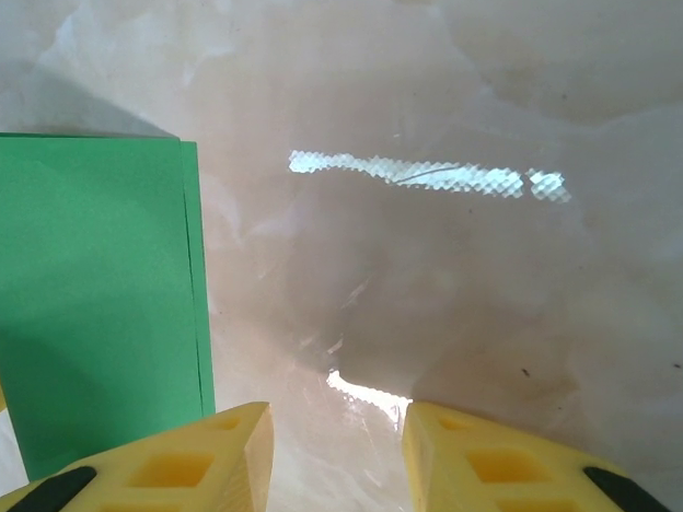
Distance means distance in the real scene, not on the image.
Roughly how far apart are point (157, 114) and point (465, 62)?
0.078 meters

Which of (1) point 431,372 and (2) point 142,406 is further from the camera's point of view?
(2) point 142,406

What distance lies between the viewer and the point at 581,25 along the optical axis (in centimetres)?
6.3

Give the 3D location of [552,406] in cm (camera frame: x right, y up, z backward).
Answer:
(3.9, -2.8, -7.9)

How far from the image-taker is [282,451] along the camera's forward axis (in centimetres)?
11.9

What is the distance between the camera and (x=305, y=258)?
9.8 centimetres

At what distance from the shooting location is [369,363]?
97 mm

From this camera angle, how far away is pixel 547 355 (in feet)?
0.252

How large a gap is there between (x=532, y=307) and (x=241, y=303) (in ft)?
0.229

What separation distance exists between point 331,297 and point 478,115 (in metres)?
0.048

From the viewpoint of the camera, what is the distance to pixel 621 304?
0.069 metres

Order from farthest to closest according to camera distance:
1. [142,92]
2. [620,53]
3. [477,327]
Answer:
1. [142,92]
2. [477,327]
3. [620,53]

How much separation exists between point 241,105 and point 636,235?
0.264 feet

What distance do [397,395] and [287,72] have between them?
0.073 meters

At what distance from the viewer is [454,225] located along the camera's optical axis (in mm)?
80

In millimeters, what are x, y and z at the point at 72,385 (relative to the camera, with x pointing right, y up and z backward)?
(-79, -38, -125)

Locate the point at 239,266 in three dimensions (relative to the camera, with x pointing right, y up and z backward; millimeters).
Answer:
(-26, -3, -109)

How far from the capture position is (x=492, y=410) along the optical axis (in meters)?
0.085

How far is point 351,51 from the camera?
8.1 cm

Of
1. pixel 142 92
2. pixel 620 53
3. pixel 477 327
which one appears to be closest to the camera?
pixel 620 53

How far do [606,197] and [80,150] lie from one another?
0.361 feet

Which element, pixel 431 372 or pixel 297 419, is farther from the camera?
pixel 297 419

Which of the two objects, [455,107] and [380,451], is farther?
[380,451]
